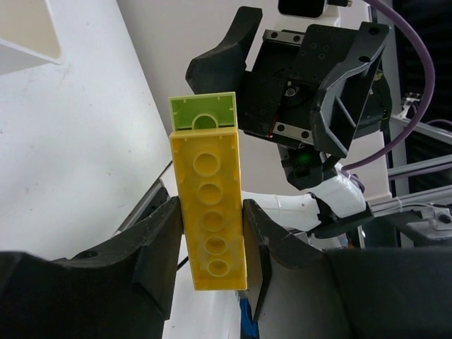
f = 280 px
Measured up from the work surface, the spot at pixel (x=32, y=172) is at 0.0 cm.
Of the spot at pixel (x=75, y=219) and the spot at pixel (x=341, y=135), the spot at pixel (x=75, y=219) is lower.
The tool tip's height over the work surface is 21.0 cm.
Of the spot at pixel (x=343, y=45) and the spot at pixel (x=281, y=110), the spot at pixel (x=281, y=110) is lower.
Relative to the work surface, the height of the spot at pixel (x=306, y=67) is 28.8 cm.
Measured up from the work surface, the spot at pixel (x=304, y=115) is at 27.8 cm.
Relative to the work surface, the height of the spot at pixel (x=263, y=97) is 25.0 cm.
